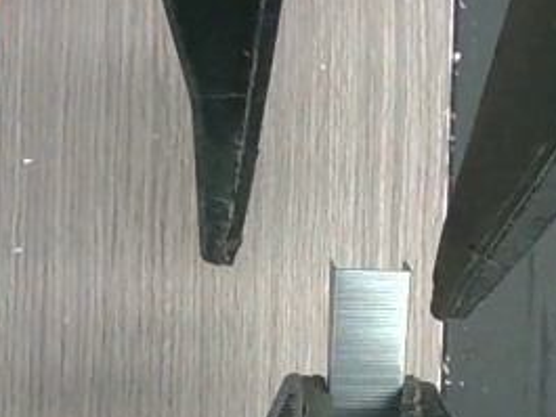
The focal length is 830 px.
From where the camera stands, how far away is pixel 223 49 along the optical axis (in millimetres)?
106

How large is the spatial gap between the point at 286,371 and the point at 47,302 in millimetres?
97

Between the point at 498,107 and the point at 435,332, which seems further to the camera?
the point at 435,332

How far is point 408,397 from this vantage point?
128 mm

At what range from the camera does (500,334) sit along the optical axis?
0.355 metres

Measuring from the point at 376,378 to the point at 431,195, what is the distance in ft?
0.760

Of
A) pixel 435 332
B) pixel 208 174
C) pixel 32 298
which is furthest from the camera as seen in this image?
pixel 435 332

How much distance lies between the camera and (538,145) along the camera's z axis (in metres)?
0.113

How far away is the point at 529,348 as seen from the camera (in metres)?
0.356

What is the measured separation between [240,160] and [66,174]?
8.97 inches

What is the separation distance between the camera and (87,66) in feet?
1.124

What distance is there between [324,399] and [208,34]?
0.059 m

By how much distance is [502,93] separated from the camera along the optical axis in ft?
0.445

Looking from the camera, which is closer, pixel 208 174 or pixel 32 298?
pixel 208 174

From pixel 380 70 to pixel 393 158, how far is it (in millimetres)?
38

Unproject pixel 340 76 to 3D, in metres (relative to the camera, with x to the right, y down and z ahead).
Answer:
(0.028, -0.056, 0.358)

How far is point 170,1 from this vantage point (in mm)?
101

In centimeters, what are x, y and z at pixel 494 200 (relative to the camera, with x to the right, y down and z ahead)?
(3.4, -0.1, 12.7)

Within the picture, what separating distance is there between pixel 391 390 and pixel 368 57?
0.246m

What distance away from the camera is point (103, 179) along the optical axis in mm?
338

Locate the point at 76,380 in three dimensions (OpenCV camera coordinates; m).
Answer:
(-0.077, 0.067, 0.326)

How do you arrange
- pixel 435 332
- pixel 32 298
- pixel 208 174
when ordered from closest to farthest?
pixel 208 174 → pixel 32 298 → pixel 435 332
